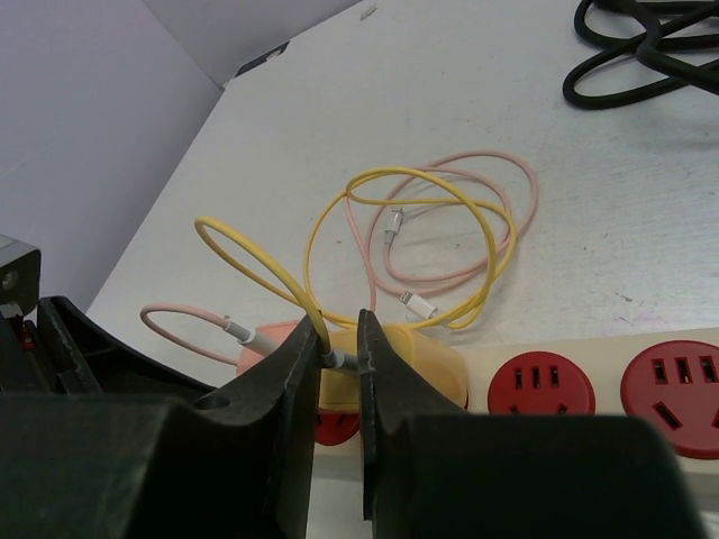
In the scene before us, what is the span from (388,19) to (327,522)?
54.8 centimetres

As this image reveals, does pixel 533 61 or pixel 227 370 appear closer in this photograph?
pixel 227 370

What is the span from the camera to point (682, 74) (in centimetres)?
21.6

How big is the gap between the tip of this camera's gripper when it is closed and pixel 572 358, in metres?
0.089

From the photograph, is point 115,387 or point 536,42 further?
point 536,42

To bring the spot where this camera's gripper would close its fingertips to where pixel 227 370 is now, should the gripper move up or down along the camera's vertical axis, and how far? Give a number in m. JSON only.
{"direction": "down", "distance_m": 0.049}

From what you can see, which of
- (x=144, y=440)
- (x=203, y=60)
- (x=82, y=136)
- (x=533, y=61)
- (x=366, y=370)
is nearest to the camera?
(x=144, y=440)

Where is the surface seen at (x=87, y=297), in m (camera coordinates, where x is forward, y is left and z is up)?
(0.536, 0.336, -0.026)

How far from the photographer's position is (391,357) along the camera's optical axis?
0.338ft

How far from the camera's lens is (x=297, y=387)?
0.278 feet

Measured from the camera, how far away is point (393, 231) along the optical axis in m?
0.307

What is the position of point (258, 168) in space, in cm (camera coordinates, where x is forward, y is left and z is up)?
(48.4, 11.1, 11.8)

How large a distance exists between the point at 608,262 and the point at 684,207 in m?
0.045

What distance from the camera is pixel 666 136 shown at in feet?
0.796

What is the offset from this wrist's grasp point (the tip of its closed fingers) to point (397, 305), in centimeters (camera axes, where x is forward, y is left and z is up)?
(12.2, -2.9, -0.2)

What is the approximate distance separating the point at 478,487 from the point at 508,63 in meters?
0.395

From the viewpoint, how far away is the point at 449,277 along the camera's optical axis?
26.3cm

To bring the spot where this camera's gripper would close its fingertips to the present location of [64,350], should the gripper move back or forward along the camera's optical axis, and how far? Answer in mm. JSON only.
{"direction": "forward", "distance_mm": 28}

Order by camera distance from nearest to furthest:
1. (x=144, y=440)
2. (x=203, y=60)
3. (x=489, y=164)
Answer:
1. (x=144, y=440)
2. (x=489, y=164)
3. (x=203, y=60)

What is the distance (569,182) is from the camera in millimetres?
259

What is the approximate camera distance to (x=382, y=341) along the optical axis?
0.377 ft

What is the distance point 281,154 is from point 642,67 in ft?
1.086

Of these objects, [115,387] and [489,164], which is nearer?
[115,387]

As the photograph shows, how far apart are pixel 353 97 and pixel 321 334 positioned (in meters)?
0.399

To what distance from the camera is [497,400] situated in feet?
0.523

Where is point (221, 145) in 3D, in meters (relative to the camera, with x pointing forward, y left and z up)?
(0.588, 0.185, 0.175)

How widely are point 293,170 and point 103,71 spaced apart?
373 mm
